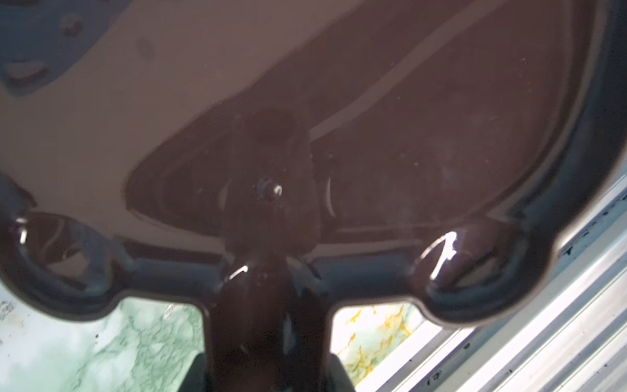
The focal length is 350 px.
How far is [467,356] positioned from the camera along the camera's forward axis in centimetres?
24.6

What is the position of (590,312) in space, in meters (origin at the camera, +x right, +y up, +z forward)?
(0.167, -0.066, 0.249)

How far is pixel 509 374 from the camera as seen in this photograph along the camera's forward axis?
0.795ft

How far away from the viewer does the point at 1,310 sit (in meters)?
0.15

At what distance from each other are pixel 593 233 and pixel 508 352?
0.09 meters

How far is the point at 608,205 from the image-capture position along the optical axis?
9.87 inches

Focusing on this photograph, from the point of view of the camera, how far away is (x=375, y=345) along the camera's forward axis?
211mm

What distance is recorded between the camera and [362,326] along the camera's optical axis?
0.678ft

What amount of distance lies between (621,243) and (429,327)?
0.413 feet

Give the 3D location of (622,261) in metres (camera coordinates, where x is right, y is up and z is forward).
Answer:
(0.186, -0.037, 0.250)

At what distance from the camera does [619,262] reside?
0.818 ft

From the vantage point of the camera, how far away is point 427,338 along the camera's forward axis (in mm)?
241

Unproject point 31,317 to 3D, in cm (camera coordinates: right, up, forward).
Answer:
(-13.7, -5.5, 15.7)

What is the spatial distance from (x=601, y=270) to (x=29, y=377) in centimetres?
32.8

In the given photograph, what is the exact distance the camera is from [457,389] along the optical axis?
9.32 inches

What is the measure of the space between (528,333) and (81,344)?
25.4 cm
